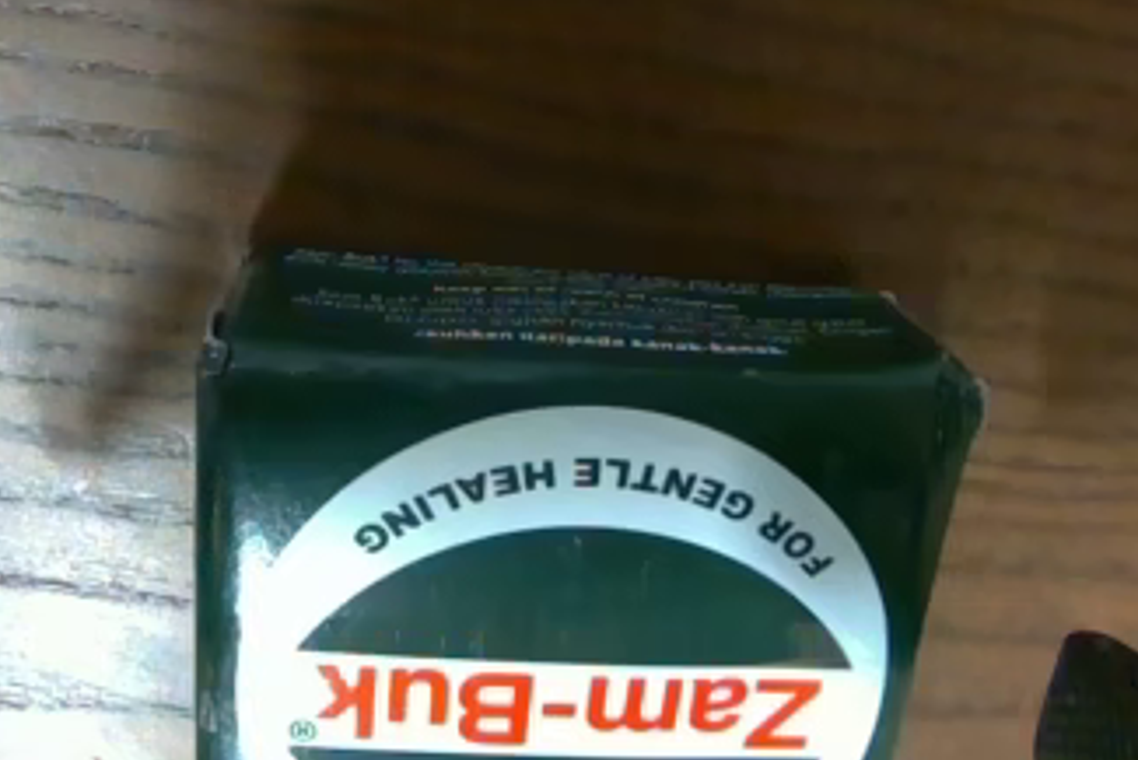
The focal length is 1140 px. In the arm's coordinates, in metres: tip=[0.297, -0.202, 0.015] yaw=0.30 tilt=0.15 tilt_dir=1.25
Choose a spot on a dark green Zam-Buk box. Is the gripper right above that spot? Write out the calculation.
Dark green Zam-Buk box: pixel (576, 485)
Going straight down, the gripper lands at: (473, 713)
Error right in the picture ~ 0.008 m
Error up in the picture ~ 0.022 m
Picture right, in the arm's axes = (cos(yaw), sin(yaw)) = (cos(0.30), sin(0.30)) = (0.955, 0.296)
Picture up, in the arm's axes = (-sin(yaw), cos(yaw)) = (-0.296, 0.955)
Move = error right * picture right + error up * picture up = 0.008 * (0.955, 0.296) + 0.022 * (-0.296, 0.955) = (0.001, 0.023) m
New position = tip + move = (0.297, -0.202) + (0.001, 0.023) = (0.298, -0.179) m
Distance to move = sqrt(0.001**2 + 0.023**2) = 0.023 m
Lined up (within 0.02 m)? 0.023 >= 0.02, so no
